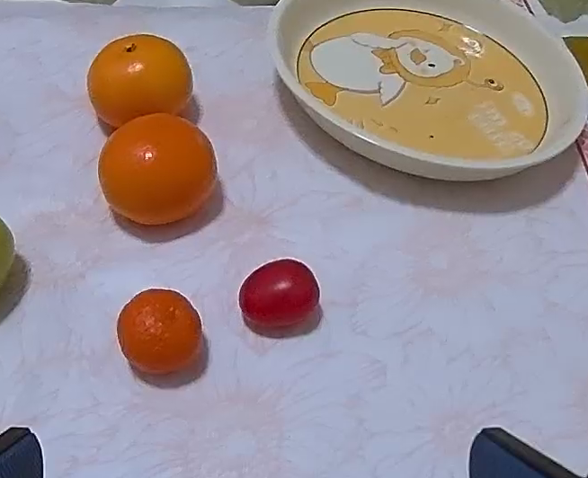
Seen from the camera, the round orange fruit at pixel [157, 166] lies at a depth of 0.308 m.
From the viewpoint of this photo, the table at pixel [333, 371] is 0.293 m away.
Relative to the camera, pixel [193, 84] sits at a depth of 0.403 m.
Pixel [364, 334] has a depth from the camera of 0.307 m.
